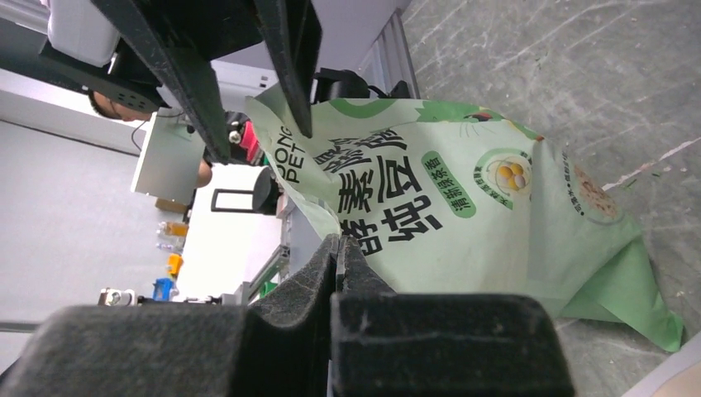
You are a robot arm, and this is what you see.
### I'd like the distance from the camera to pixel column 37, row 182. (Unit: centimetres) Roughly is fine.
253

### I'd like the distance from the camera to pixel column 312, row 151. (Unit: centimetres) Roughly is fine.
19

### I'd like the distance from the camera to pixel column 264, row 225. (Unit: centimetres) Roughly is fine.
287

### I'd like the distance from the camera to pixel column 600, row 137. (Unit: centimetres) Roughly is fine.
28

